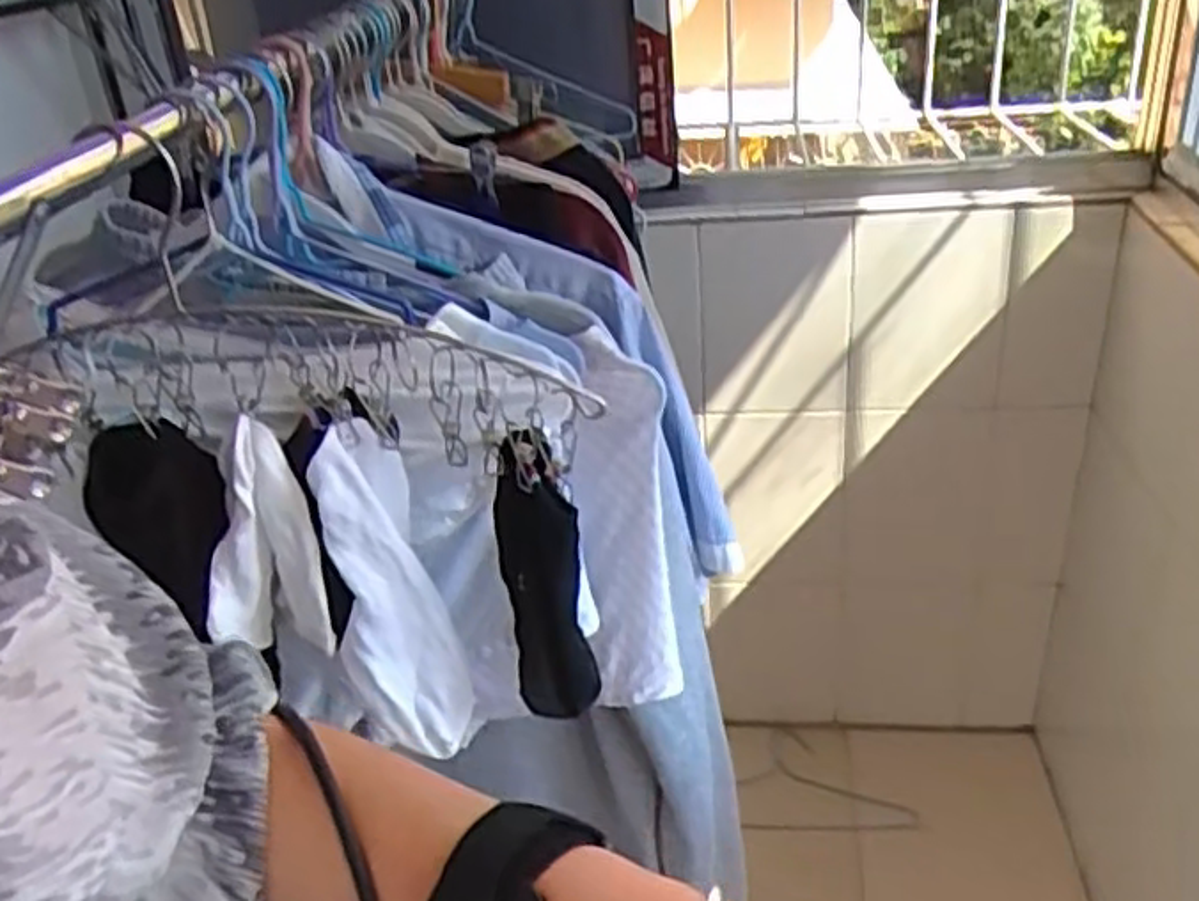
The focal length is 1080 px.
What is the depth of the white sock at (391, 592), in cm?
65.1
